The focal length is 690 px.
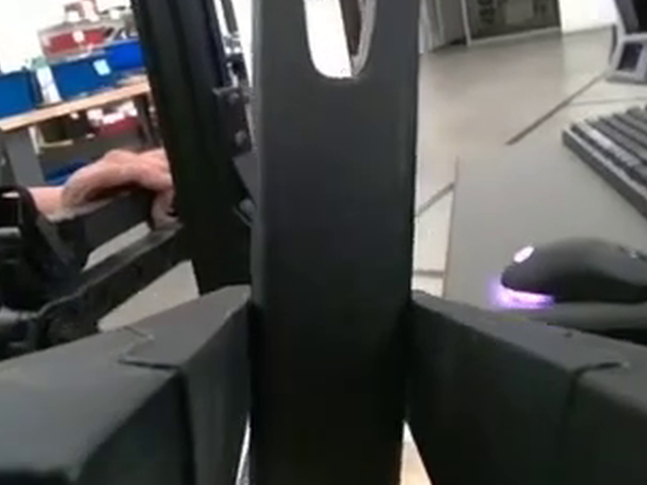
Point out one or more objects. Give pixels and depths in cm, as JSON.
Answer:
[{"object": "black utensil handle", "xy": [333, 177], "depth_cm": 9.1}]

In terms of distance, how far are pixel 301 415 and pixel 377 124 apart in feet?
0.132

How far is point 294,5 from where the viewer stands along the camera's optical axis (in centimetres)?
9.2

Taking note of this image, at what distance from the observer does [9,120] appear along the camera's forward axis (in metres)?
2.964

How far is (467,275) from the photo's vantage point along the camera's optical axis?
66.1cm

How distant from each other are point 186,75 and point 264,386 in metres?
0.277

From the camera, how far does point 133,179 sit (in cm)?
63.3

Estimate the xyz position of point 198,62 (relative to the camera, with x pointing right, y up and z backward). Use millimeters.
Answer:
(-63, 91, -340)

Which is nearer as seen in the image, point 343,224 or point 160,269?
point 343,224

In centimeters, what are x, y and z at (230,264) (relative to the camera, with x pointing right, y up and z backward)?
(-5.0, -1.2, -36.8)

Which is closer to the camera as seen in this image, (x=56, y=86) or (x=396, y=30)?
(x=396, y=30)

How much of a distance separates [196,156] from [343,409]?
0.274 meters

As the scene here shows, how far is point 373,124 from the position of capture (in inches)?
3.59

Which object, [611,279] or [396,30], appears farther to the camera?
[611,279]

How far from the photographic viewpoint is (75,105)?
3.222 meters

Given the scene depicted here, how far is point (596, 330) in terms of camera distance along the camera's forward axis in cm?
54.5

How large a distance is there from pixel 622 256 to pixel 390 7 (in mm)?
514

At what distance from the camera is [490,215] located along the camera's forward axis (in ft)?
2.625
